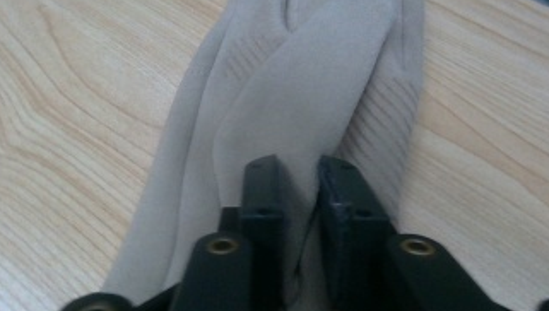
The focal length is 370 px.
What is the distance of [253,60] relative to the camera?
12.5 cm

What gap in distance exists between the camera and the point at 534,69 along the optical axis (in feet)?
0.493

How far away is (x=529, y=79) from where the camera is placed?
5.80 inches

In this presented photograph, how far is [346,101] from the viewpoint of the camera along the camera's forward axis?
10.3cm

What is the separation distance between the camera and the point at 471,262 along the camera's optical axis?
0.111 meters

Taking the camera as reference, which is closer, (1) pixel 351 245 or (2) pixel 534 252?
(1) pixel 351 245

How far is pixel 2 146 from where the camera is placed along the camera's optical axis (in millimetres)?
123

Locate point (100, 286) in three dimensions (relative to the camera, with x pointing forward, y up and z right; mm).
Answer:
(97, -36, -47)

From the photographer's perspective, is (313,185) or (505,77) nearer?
(313,185)

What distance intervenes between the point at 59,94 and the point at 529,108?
173 millimetres

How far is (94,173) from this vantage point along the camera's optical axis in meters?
0.120

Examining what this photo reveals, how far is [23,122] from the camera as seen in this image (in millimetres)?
128

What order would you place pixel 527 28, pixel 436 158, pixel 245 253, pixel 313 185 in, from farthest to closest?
1. pixel 527 28
2. pixel 436 158
3. pixel 313 185
4. pixel 245 253

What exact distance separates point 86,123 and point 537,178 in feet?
0.509

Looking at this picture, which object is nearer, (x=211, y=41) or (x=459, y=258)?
(x=459, y=258)

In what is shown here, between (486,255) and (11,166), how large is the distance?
0.154 metres

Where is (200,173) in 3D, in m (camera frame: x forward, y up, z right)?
(0.099, -0.005, -0.020)

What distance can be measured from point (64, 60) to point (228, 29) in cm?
6.5

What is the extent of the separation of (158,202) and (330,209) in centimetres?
4.7

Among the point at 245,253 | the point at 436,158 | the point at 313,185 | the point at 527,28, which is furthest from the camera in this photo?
the point at 527,28

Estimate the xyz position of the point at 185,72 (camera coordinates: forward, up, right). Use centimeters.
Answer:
(14.0, 3.1, -3.3)

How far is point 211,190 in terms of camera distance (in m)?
0.096

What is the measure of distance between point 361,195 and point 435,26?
113mm
